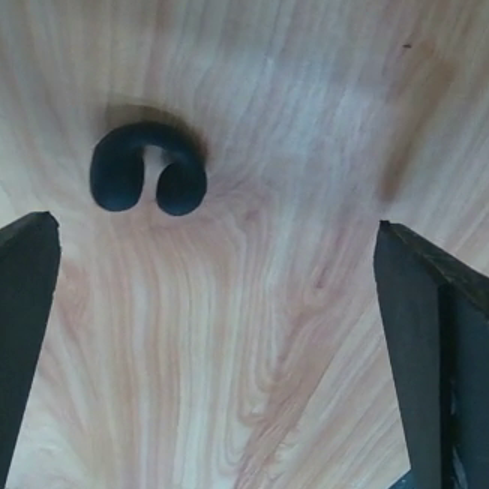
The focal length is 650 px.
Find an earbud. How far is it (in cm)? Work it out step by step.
Position in the image: (120, 149)
Edge pixels: (92, 163), (204, 171)
Span in the image = sqrt((204 - 92)^2 + (171 - 163)^2) = 112 px
True span ≈ 2.5 cm
Distance from the camera = focal length * true span / span in the image = 650 * 2.5 / 112 = 14.5 cm
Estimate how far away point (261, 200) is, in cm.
16.0
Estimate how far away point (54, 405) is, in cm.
28.9
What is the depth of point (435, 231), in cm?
15.9
